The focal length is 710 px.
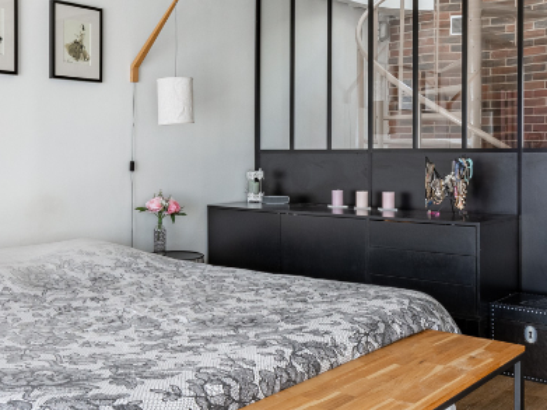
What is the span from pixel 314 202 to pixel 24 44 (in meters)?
2.28

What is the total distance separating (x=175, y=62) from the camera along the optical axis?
466 centimetres

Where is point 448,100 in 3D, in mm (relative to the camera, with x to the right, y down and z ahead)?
(1055, -651, 4443)

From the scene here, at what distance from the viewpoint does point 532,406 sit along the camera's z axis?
345cm

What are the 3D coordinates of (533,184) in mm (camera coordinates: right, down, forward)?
(1459, -129, 4183)

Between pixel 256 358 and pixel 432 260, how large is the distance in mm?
2149

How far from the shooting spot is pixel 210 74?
4.92 meters

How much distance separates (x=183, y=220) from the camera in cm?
478

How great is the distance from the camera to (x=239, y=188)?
5.28 metres

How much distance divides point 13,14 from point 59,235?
1.23m

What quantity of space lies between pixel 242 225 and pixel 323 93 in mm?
1095

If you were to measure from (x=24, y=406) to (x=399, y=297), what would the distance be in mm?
1667

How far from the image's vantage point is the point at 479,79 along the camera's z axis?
14.1ft

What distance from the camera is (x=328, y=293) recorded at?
297cm

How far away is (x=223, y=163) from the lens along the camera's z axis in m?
5.08

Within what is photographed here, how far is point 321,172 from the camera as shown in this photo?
198 inches

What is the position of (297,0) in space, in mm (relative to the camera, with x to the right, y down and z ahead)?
(159, -1478, 5101)

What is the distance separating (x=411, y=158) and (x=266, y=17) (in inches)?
62.1
